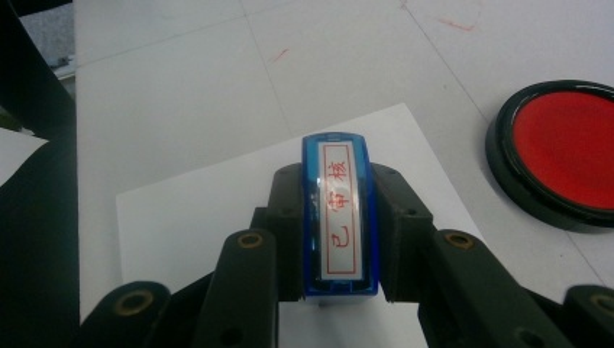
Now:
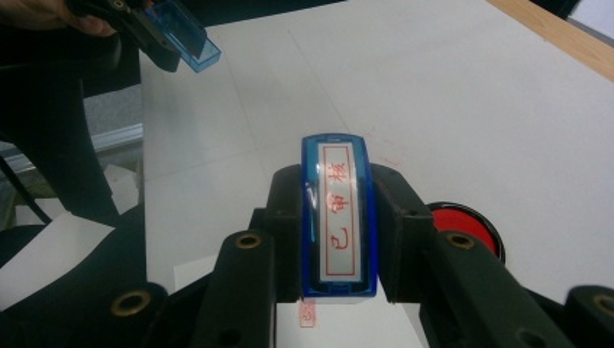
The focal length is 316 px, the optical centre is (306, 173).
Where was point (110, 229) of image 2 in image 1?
[44, 144]
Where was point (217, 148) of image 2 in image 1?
[185, 17]
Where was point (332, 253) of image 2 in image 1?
moved
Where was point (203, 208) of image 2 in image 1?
[163, 104]
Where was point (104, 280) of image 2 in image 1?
[28, 214]
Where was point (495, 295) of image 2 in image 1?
on the gripper
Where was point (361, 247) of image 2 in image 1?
moved
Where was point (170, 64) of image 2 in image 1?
out of view
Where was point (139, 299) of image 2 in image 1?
on the gripper
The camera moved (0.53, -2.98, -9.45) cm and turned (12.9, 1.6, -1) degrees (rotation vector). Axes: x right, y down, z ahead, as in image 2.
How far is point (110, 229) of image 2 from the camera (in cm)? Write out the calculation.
Same point in image 1: (44, 144)
Lens distortion: small
Without the rotation = (44, 144) rotated by (-12.9, -1.6, 1) degrees = (28, 211)
Shift in x = 28 - 110 = -82 px
Pixels from centre = 28 - 306 = -278 px
Depth = (focal length * move right - pixels from centre * move ahead) / shift = (316 * 0.53 - (-278) * (-9.45)) / (-82) = (167.48 - 2627.1) / (-82) = -2459.62 / (-82) = 30.0 cm
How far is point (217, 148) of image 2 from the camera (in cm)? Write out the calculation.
Same point in image 1: (185, 17)
Lens distortion: small
Without the rotation = (185, 17) rotated by (-12.9, -1.6, 1) degrees = (187, 95)
Shift in y = 95 - 148 = -53 px
Pixels from centre = 95 - 173 = -78 px
Depth = (focal length * move down - pixels from centre * move ahead) / shift = (316 * (-2.98) - (-78) * (-9.45)) / (-53) = (-941.68 - 737.1) / (-53) = -1678.78 / (-53) = 31.7 cm
